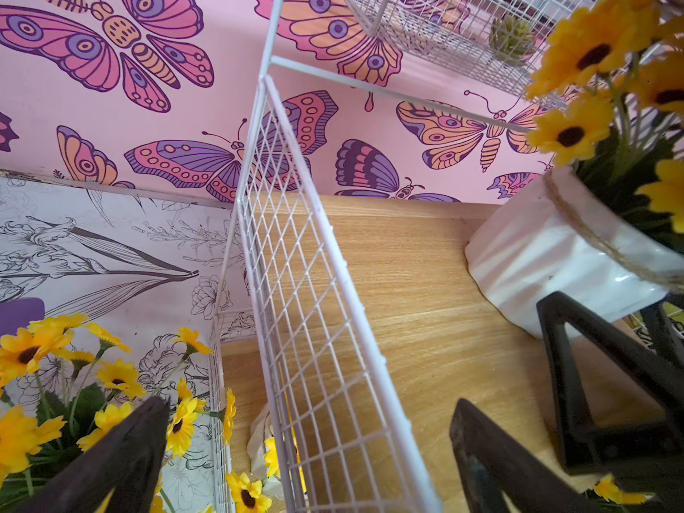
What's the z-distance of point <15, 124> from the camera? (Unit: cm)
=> 33.8 centimeters
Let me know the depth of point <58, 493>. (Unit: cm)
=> 5.0 centimeters
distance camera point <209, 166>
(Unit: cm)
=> 45.7 centimeters
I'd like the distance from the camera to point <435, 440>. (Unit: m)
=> 0.142 meters
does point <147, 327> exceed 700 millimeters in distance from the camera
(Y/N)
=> N
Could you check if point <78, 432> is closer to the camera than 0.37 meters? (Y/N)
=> Y
